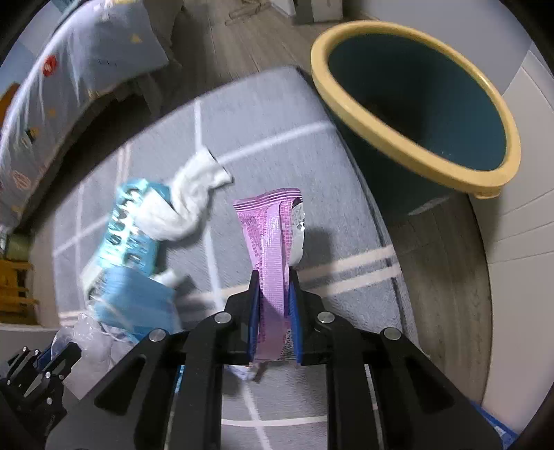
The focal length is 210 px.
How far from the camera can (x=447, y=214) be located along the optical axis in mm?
335

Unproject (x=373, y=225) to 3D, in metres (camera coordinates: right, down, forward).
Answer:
(0.073, -0.001, 0.145)

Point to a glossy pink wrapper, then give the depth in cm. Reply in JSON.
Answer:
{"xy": [268, 228], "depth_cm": 11.2}

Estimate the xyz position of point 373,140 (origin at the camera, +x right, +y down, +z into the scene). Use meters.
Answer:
(0.071, -0.062, 0.132)

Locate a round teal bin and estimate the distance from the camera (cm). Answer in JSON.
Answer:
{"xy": [416, 104], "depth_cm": 26.6}

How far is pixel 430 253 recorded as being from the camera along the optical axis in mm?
331

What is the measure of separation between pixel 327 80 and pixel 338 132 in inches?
1.91

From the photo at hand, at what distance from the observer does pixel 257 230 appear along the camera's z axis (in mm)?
123

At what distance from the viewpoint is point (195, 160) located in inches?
7.22

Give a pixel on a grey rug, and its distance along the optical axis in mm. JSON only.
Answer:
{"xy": [263, 138], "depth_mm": 182}

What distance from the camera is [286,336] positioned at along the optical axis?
0.108 metres

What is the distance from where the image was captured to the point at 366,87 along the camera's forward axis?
26.8 cm

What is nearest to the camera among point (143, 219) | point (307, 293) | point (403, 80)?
point (307, 293)

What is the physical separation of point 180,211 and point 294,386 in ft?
0.565

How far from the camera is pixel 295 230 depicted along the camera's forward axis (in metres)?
0.117

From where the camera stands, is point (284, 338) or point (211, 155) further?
point (211, 155)

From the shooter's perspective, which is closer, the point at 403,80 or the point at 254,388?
the point at 254,388

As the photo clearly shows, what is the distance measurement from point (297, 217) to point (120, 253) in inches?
6.56

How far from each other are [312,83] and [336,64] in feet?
0.148

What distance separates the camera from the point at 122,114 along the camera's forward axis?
2.100ft
